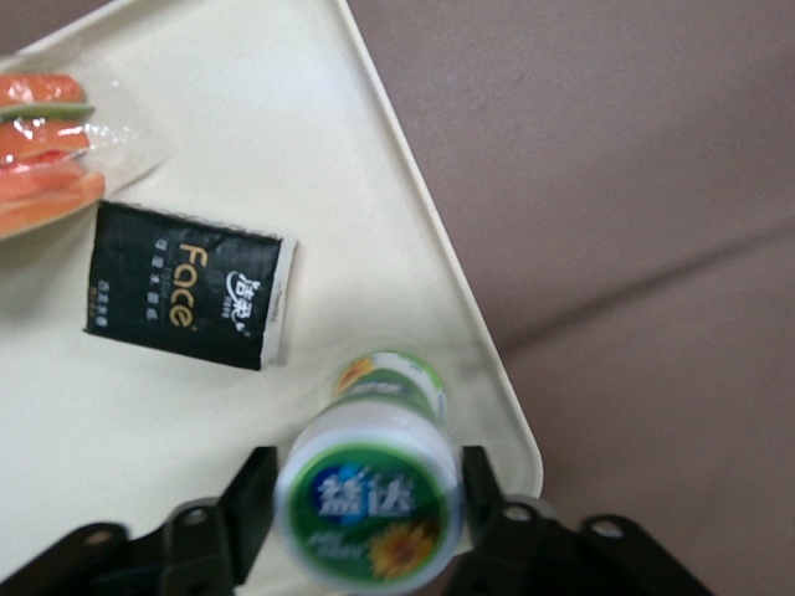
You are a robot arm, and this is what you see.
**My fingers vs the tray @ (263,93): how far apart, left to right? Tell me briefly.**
Estimate: 1.9in to the left.

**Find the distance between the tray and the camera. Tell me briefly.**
About 7.7in.

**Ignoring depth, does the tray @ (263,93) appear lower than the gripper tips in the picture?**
No.

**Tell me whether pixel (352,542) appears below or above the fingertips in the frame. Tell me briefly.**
Pixel (352,542) appears below the fingertips in the frame.

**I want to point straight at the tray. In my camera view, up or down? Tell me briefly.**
The gripper should go up.

